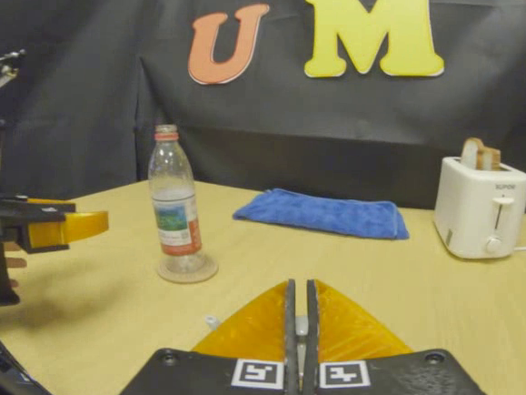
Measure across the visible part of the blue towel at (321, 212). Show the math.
Physical size ≈ 35.3 cm
Edges: (247, 204), (403, 222)
Size in the image = √((403 - 247)² + (222 - 204)²) = 157 px
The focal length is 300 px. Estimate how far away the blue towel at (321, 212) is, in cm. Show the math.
Depth = focal length × physical size / size in the image = 300 × 35.3 / 157 = 67.5 cm
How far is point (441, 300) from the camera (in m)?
0.328
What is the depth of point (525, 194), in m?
0.376
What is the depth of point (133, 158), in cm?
121.0
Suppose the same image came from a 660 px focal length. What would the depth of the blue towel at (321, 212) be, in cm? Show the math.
Depth = focal length × physical size / size in the image = 660 × 35.3 / 157 = 148.4 cm
